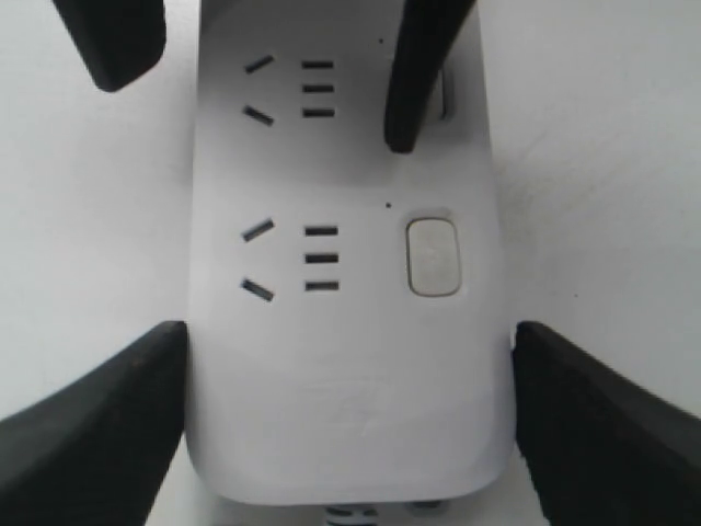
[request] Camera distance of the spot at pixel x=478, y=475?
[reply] Roughly 11.0 cm from the viewpoint.
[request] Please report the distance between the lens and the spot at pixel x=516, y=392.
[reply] 11.7 cm from the camera.
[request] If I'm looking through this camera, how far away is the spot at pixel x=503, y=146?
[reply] Close to 15.6 cm.
